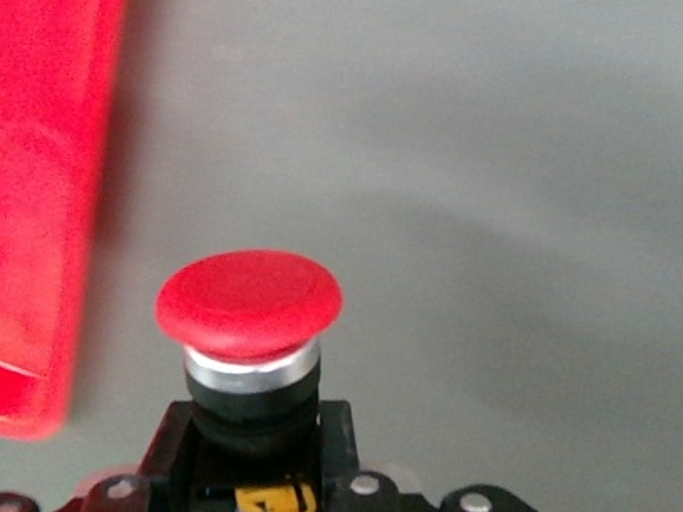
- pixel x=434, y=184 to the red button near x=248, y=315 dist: 17.7 centimetres
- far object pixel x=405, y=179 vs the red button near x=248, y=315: Pixel x=405, y=179
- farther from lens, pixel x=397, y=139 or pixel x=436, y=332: Pixel x=436, y=332
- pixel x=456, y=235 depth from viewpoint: 29.2 centimetres
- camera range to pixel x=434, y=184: 28.3 centimetres
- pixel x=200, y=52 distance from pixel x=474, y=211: 13.7 centimetres
